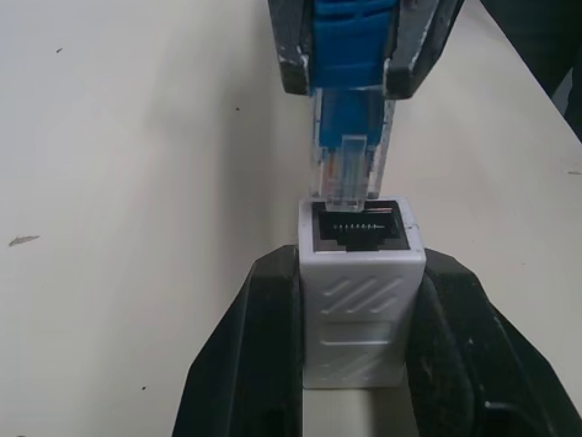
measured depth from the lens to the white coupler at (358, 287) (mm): 79
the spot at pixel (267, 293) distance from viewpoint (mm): 74
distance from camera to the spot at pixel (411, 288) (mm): 79
